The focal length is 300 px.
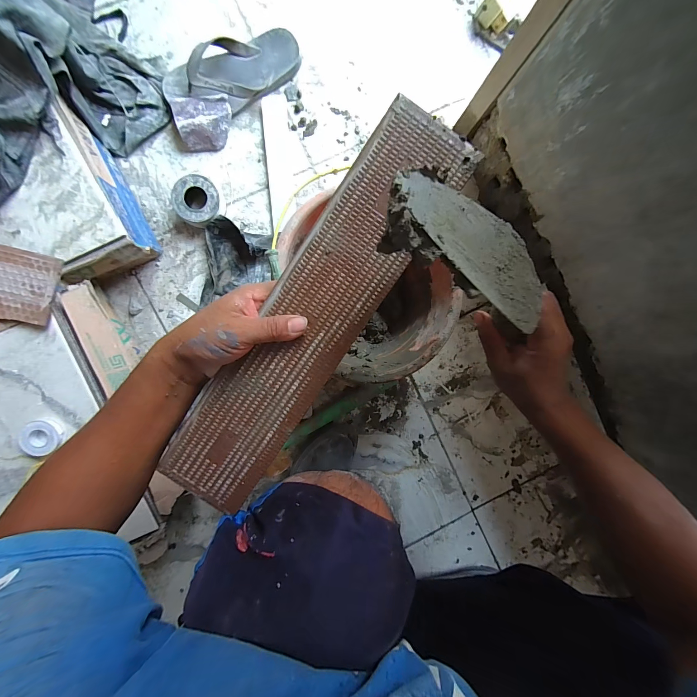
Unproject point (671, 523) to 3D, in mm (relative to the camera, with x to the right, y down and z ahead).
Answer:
(275, 149, 259)

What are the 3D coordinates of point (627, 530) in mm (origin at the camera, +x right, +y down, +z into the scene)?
(258, 168, 281)

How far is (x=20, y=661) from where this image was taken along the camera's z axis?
0.558 ft

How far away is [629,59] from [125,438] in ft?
2.076

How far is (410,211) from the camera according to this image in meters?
0.175

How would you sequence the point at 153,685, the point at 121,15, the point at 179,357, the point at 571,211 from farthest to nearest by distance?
the point at 121,15
the point at 571,211
the point at 179,357
the point at 153,685

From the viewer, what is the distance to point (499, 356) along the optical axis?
0.317 metres

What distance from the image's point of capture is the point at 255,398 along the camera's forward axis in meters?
0.283

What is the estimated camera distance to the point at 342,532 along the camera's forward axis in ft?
0.719

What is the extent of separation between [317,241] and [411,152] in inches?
4.19

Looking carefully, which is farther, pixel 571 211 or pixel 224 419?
pixel 571 211

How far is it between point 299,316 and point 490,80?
1.811 ft

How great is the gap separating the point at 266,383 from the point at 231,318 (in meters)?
0.067

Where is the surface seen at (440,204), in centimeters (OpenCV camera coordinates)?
(5.9, -9.3, 19.5)

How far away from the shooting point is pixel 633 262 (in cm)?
41.3

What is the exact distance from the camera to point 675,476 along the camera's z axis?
0.501 meters

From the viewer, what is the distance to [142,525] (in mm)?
507

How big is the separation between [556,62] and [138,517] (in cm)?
90.6

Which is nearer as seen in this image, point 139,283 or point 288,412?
point 288,412

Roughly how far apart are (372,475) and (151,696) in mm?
519

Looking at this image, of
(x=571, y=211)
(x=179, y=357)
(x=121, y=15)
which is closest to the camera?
(x=179, y=357)

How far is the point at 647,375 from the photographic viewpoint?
18.40 inches

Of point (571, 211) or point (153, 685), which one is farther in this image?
point (571, 211)
